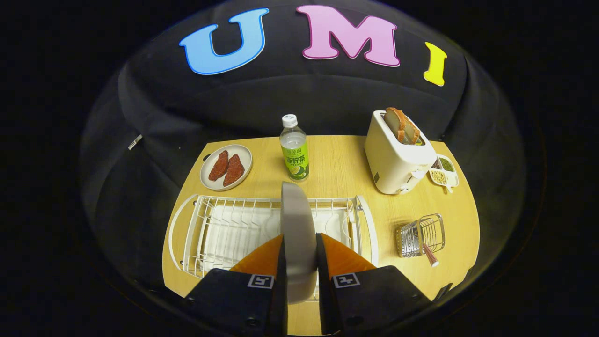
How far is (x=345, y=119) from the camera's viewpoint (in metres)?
0.55

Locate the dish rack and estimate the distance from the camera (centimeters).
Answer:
(224,224), 34.8 centimeters

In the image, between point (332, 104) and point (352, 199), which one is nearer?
point (352, 199)

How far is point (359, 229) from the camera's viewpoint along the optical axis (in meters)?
0.27

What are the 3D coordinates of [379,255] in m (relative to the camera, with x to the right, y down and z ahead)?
(0.183, 0.221, 0.285)

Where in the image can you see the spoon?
[428,252]

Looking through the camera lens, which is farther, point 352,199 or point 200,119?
point 200,119

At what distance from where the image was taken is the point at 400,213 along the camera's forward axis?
0.34m

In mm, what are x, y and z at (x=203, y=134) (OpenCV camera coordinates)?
(-471, -219, 588)

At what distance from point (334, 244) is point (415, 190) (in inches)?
16.05

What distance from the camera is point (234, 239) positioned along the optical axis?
1.059 feet

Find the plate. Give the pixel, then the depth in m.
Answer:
(298,233), 0.120 m

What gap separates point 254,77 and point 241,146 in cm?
28.3

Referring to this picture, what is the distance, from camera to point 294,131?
304 millimetres

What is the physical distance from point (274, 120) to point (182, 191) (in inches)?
18.64

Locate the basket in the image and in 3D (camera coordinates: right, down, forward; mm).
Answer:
[420, 233], at (233, 134, 215)

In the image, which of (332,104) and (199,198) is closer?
(199,198)

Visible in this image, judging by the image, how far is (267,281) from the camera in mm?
63

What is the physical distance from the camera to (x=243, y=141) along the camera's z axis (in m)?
0.58

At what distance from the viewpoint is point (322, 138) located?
56.3 centimetres

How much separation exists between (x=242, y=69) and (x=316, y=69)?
237mm
